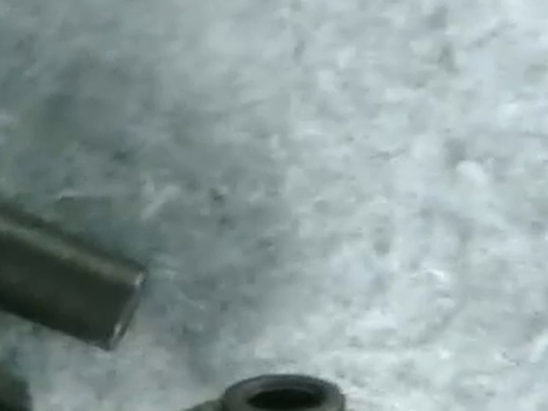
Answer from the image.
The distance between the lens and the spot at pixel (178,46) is seven inches.
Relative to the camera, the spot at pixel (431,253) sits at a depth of seven inches.
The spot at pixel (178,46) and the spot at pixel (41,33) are one inch apart.
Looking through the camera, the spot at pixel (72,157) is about six inches away.
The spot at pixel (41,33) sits six inches from the camera.
